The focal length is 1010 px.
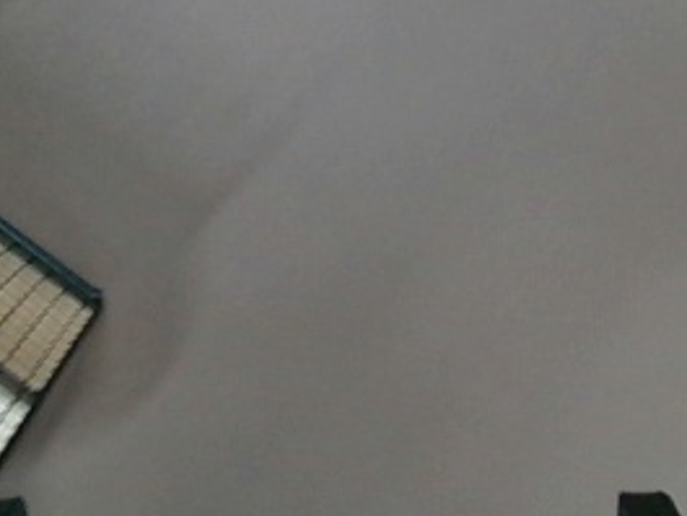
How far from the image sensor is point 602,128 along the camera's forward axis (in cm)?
57.6

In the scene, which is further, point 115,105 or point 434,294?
point 434,294

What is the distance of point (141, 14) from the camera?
0.548 m

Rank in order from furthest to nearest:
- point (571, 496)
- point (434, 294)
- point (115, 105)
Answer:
point (571, 496) > point (434, 294) > point (115, 105)

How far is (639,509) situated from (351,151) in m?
0.443

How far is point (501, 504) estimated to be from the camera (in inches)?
25.31

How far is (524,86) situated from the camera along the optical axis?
56.8 cm

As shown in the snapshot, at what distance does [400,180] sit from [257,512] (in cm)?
22.4

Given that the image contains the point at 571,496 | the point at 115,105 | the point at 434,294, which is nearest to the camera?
the point at 115,105

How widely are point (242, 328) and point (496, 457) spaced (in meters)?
0.177

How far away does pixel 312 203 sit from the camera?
58.2cm

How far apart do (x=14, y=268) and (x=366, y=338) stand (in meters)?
0.204

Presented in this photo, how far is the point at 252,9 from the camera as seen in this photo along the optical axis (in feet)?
1.801

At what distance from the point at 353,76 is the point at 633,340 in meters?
0.236

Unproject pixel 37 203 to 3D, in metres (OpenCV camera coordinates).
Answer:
(-0.172, -0.032, 0.576)

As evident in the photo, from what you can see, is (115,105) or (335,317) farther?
(335,317)

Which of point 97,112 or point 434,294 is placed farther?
point 434,294

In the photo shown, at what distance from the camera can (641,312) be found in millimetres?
610

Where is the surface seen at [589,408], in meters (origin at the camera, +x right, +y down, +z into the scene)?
(0.153, 0.092, 0.627)

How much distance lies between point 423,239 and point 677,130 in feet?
0.535

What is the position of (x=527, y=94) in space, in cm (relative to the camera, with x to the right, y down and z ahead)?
(10.6, -9.4, 56.9)

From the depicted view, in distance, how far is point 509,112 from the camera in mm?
572

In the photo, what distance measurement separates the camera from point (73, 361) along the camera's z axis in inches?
23.72
